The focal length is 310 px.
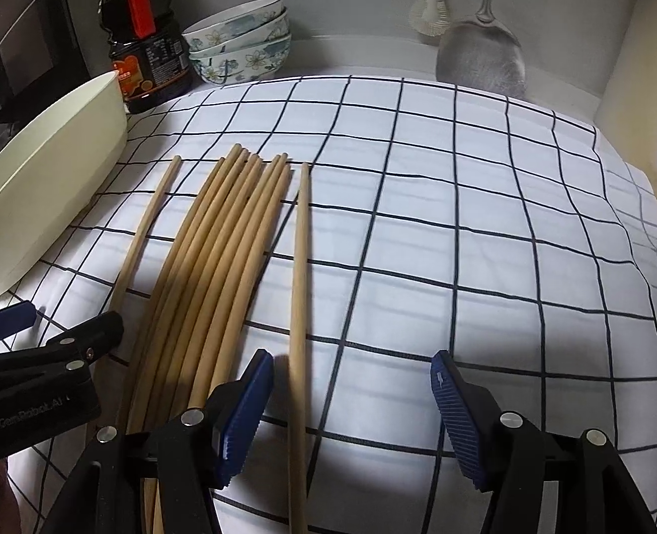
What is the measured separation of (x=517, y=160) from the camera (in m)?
0.195

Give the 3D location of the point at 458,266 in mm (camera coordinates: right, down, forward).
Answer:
(64, -1, 145)

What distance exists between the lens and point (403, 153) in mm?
202

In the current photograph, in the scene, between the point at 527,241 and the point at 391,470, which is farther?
the point at 527,241

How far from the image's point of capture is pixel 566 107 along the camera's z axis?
27.6 cm

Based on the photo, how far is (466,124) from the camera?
0.697 ft

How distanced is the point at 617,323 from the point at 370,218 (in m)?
0.155

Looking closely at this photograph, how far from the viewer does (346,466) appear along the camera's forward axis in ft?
0.319

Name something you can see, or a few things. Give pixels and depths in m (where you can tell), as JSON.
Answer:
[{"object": "tray", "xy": [44, 184]}, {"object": "metal spatula", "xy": [481, 54], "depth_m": 0.211}, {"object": "lone chopstick", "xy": [300, 295], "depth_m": 0.140}, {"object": "dark sauce bottle", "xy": [144, 39]}, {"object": "white brush", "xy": [431, 3]}]

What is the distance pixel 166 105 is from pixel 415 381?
355 mm

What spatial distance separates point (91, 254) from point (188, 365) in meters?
0.128

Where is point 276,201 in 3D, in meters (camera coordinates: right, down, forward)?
(-0.030, -0.038, 0.177)

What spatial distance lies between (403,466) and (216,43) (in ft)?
1.160

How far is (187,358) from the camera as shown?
124 mm

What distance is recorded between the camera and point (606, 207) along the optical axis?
0.165 meters

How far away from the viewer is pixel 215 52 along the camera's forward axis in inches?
9.45

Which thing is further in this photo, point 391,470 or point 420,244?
point 420,244

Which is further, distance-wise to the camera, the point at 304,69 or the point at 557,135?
the point at 304,69
